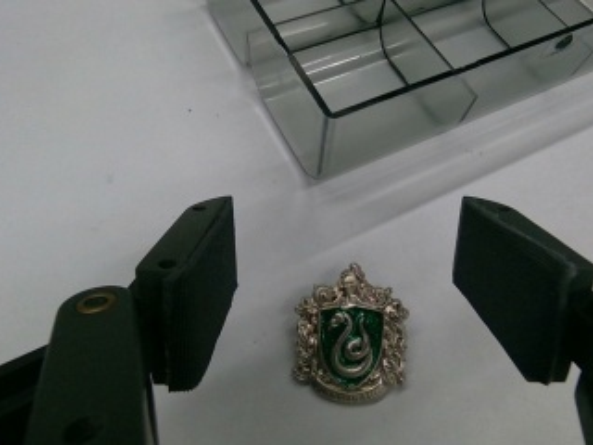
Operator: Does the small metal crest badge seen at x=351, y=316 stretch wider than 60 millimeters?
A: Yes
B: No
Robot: B
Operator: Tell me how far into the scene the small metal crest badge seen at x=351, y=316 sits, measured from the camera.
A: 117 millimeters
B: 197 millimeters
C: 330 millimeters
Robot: A
